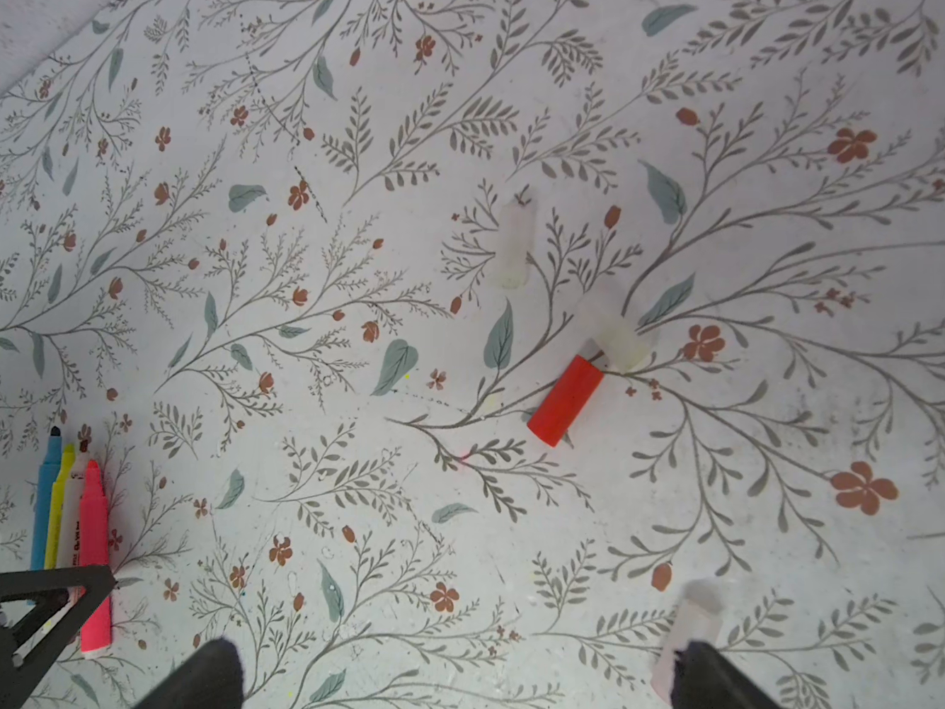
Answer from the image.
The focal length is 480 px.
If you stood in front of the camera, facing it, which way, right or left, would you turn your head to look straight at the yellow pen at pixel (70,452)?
right
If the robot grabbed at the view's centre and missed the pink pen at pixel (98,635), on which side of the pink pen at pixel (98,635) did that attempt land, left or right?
right
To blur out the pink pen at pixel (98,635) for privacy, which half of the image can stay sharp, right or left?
right
